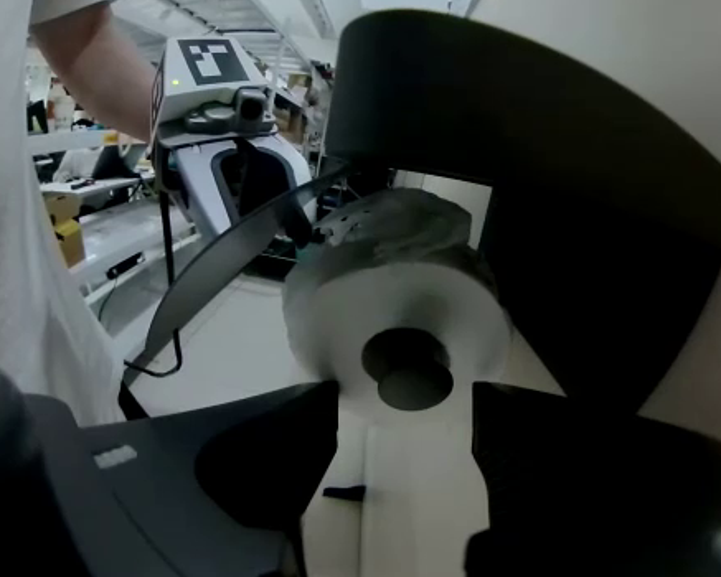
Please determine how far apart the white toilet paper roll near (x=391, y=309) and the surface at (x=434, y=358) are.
0.024 metres

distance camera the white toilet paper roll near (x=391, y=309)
0.091 metres

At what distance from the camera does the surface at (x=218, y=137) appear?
0.167 metres

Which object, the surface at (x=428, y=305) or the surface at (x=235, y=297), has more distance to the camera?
the surface at (x=235, y=297)

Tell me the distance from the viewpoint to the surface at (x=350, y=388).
0.104 metres

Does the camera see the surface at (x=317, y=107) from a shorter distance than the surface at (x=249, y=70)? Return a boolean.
false

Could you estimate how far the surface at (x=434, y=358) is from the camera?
0.079 metres

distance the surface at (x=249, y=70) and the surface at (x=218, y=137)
0.072 metres

